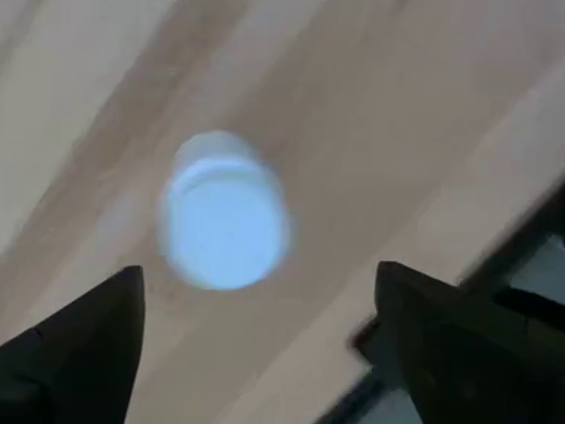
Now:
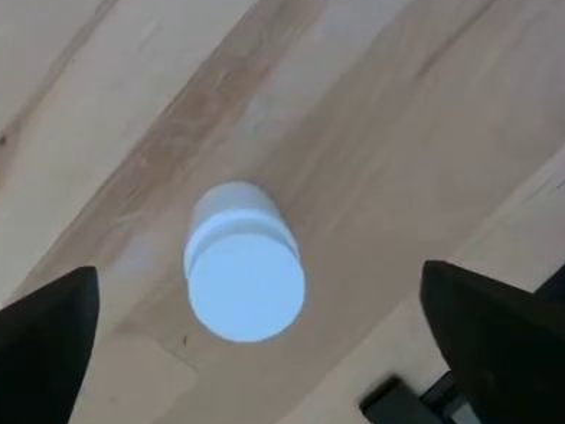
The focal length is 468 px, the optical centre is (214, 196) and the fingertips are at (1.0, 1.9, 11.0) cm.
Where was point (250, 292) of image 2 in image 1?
[231, 238]
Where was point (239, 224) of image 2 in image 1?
[216, 171]
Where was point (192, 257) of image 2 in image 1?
[172, 209]
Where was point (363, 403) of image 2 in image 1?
[356, 338]
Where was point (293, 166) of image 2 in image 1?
[271, 111]
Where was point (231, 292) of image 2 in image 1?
[212, 239]
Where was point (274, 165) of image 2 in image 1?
[251, 110]
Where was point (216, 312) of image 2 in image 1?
[199, 260]
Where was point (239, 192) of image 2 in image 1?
[216, 141]
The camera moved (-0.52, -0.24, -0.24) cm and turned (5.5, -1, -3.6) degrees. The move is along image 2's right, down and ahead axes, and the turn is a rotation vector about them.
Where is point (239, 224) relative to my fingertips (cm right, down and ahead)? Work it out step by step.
Same point in image 1: (216, 171)
Lens distortion: small
Without the rotation = (216, 171) rotated by (-5.5, 1, 3.6) degrees = (224, 216)
Disparity in x = 224 - 239 = -15 px
Pixels from centre = 224 - 214 = 10 px
Depth = (focal length × move right - pixels from centre × move ahead) / disparity = (468 × (-0.52) - 10 × (-0.24)) / (-15) = (-243.36 - (-2.4)) / (-15) = -240.96 / (-15) = 16.1 cm
Right of the camera = (x - centre x) × depth / focal length = (239 - 214) × 16.1 / 468 = 0.9 cm
Down from the camera = (y - centre y) × depth / focal length = (224 - 196) × 16.1 / 468 = 1.0 cm
Offset = (right, down, depth) - fingertips = (0.9, 1.0, 16.1) - (1.0, 1.9, 11.0) = (-0.1, -0.9, 5.1) cm
Between the fingers? no
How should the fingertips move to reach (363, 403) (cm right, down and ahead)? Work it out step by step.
Same point in image 1: (356, 338)
Lens distortion: small
Without the rotation = (356, 338) rotated by (-5.5, 1, 3.6) degrees = (359, 399)
Disparity in x = 359 - 363 = -4 px, too small to triangulate
Estimated depth ≈ 24.0 cm
Right of the camera = (x - centre x) × depth / focal length = (363 - 214) × 24.0 / 468 = 7.6 cm
Down from the camera = (y - centre y) × depth / focal length = (403 - 196) × 24.0 / 468 = 10.6 cm
Offset = (right, down, depth) - fingertips = (7.6, 10.6, 24.0) - (1.0, 1.9, 11.0) = (6.6, 8.7, 13.0) cm
Between the fingers? no
